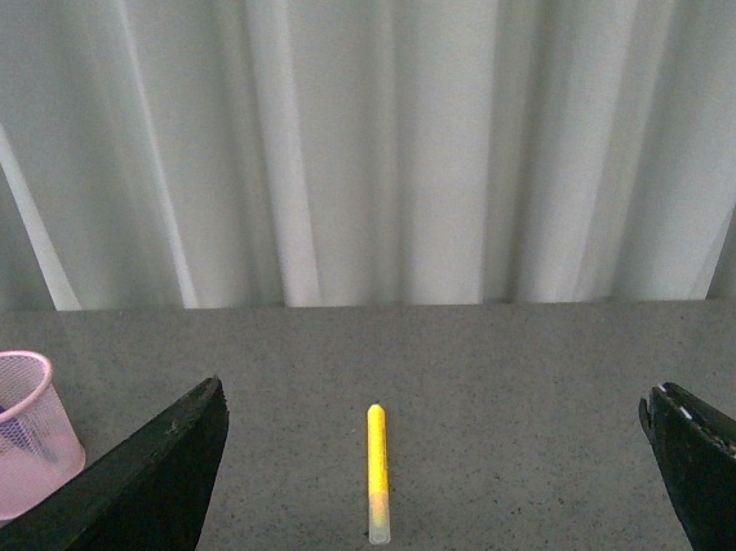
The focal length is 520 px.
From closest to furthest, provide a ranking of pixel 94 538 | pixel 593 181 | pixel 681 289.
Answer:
1. pixel 94 538
2. pixel 593 181
3. pixel 681 289

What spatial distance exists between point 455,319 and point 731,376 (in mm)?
293

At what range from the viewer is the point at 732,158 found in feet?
1.79

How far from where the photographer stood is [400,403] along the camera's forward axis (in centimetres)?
49.0

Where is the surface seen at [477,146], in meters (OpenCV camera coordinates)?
(0.118, -0.139, 0.552)

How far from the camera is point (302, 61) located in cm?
51.0

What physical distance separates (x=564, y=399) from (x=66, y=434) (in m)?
0.43

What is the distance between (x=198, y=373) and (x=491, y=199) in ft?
1.25

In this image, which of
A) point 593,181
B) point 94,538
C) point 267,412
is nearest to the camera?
point 94,538

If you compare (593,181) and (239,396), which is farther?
(593,181)

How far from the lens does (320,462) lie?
43.0cm

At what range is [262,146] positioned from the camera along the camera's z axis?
1.925ft

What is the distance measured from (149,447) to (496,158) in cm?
55.4

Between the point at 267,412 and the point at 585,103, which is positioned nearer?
the point at 267,412

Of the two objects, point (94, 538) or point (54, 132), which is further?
point (54, 132)

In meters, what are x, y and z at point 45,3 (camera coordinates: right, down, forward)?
(-0.313, -0.265, 0.510)

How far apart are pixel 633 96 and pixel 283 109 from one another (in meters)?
0.37

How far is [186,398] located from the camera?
0.09 m

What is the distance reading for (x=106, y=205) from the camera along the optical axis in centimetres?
62.6

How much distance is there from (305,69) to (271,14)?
56 millimetres

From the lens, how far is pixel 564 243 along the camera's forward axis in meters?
0.61

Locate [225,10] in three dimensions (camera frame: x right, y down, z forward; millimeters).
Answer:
(-146, -271, 530)

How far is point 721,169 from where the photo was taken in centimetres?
55.5
